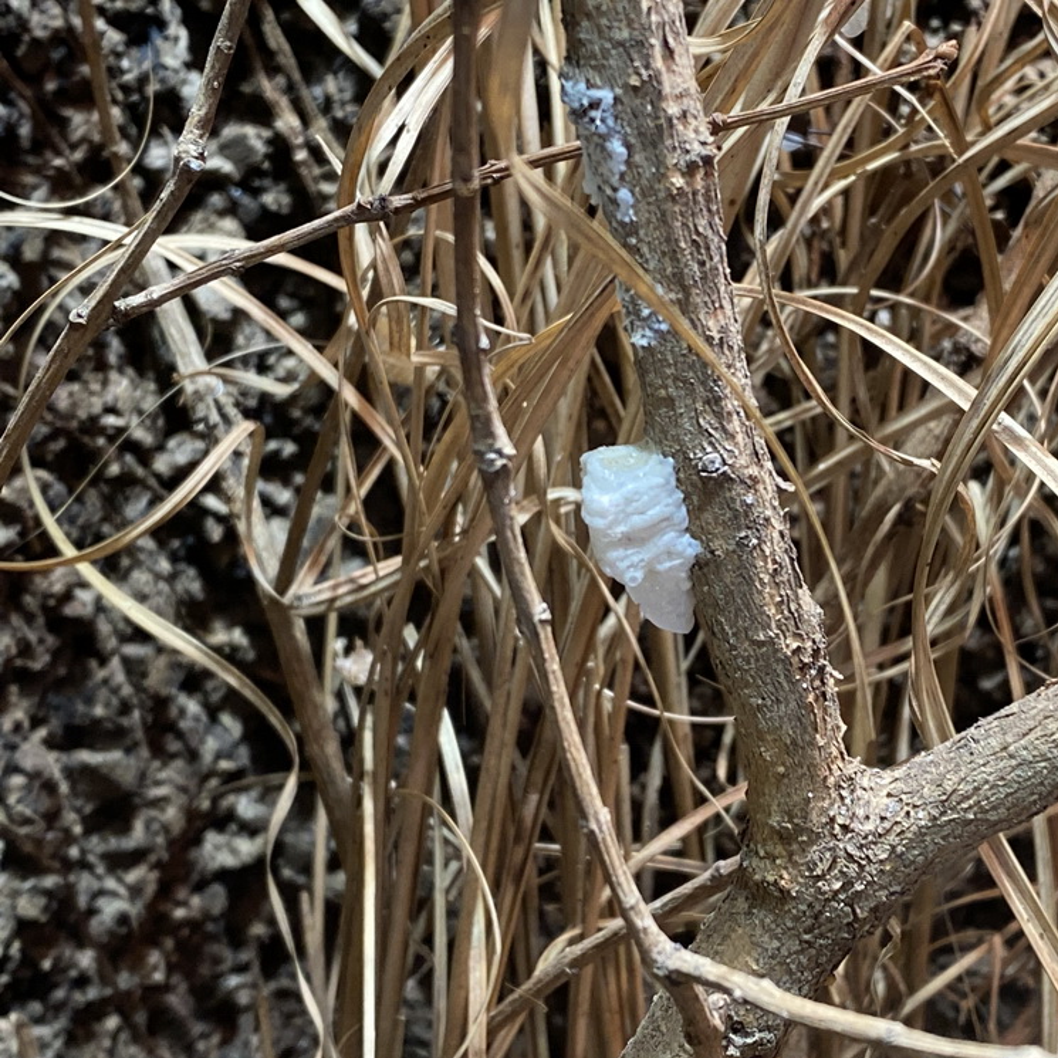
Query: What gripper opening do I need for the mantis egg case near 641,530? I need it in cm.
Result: 1.3 centimeters
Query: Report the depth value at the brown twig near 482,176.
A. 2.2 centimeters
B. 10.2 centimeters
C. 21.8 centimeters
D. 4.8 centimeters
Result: C
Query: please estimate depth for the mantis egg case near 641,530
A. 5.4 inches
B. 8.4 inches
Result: B
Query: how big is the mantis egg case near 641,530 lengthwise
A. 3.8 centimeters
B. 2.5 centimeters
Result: B
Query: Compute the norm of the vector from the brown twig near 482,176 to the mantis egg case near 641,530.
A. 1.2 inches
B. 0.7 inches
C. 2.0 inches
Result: C
